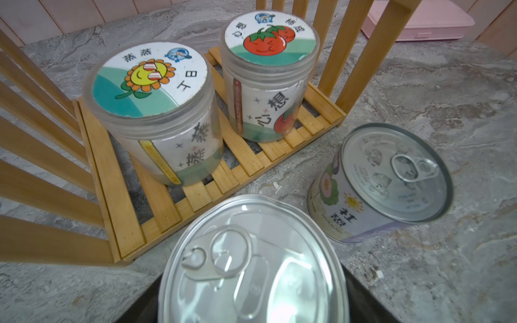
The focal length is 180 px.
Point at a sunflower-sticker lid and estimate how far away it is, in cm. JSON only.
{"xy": [153, 76], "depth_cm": 12.0}
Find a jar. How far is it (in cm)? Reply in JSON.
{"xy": [270, 43], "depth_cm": 13.9}
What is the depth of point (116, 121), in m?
0.10
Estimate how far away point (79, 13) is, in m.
0.34
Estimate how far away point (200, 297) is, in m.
0.07
